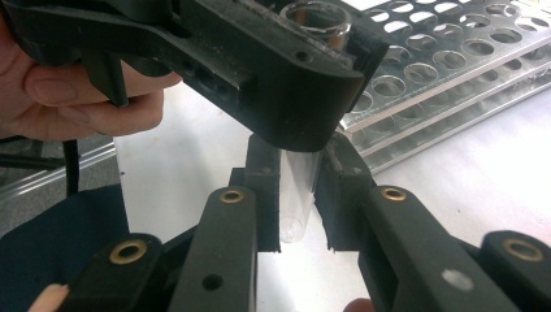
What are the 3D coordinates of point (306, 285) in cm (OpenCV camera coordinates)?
(1.9, 8.0, 17.3)

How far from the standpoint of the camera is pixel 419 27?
0.20 m

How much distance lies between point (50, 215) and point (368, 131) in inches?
12.08

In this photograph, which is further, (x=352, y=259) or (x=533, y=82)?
(x=533, y=82)

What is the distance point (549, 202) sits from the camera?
0.19 metres

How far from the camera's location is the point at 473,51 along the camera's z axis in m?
0.18

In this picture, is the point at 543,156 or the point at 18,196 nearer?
the point at 543,156

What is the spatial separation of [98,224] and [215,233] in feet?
0.88

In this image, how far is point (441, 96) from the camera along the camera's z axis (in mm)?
195

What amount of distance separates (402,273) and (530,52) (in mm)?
238

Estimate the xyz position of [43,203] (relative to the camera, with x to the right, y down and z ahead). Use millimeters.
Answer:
(-895, 184, 1084)

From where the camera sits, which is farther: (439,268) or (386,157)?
(386,157)

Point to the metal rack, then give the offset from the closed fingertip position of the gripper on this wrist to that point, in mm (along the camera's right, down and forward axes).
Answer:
(441,72), offset (91, -57, 57)

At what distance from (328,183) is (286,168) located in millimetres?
14

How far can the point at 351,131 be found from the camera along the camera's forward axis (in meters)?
0.15

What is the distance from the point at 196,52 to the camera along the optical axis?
6.2 centimetres

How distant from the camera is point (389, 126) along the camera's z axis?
0.18m

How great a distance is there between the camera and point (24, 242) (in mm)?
255
